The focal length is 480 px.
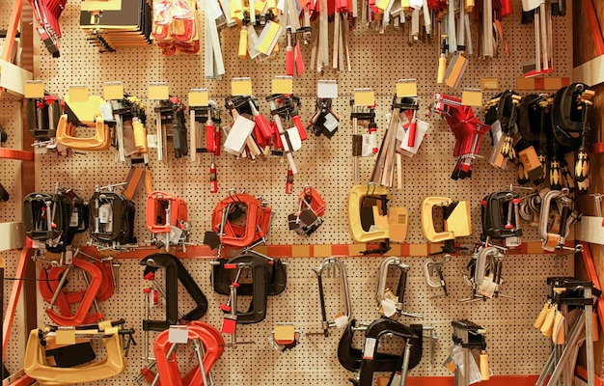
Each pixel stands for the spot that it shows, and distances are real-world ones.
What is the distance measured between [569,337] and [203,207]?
2.44 m

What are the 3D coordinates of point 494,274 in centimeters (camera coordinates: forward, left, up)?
(296, -120, -51)

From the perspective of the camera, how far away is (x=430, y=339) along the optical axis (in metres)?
3.08

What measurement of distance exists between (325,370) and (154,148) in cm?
183

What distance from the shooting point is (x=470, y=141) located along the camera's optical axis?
2.93 meters

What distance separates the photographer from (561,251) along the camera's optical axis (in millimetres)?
3100

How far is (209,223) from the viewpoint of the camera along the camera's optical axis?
10.3 feet

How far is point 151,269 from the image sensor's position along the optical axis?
118 inches

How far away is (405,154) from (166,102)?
5.08 ft

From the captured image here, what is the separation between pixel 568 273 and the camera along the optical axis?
3.12 m

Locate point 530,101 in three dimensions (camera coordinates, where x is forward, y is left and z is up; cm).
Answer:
(291, -140, 56)

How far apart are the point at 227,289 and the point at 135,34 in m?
1.67

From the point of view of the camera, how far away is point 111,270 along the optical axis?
3096mm

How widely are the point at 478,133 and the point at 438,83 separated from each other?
1.38 feet

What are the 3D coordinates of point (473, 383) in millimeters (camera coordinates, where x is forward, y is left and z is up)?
(3064, -1104, -1228)

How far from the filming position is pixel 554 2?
2.82 m

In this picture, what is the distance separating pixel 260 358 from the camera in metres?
3.12

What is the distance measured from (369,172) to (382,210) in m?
0.27
